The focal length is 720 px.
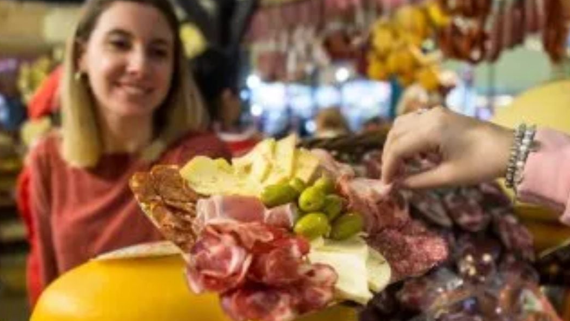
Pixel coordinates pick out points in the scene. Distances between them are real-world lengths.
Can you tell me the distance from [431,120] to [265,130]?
638 cm

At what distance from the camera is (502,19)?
289cm

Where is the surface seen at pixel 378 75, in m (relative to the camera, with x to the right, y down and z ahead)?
(0.57, -0.51, 4.35)

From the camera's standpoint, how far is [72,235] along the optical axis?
4.07 ft

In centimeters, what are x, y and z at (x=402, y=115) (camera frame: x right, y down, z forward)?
(12, -5, 75)

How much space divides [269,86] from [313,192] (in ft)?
21.2

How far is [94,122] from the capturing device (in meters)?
1.29

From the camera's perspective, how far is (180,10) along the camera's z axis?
5.10 meters

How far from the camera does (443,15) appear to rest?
10.5ft

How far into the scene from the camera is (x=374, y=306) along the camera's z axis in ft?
2.93

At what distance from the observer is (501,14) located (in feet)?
9.50

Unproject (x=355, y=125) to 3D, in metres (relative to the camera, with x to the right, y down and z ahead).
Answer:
(0.61, -0.30, 6.18)

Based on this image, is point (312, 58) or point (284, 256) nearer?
point (284, 256)

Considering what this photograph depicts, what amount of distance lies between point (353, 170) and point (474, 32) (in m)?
2.41

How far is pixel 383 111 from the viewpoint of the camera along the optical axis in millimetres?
6175

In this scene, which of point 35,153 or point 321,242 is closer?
point 321,242

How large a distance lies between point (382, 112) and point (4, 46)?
335cm

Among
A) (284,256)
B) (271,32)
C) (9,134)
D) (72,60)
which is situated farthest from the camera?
(9,134)

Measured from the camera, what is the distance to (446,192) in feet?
3.37

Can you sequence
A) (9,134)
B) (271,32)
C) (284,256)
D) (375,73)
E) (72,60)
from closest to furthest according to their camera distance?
(284,256), (72,60), (375,73), (271,32), (9,134)

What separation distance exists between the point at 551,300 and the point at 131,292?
631 mm

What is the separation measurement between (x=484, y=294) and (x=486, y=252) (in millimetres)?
89
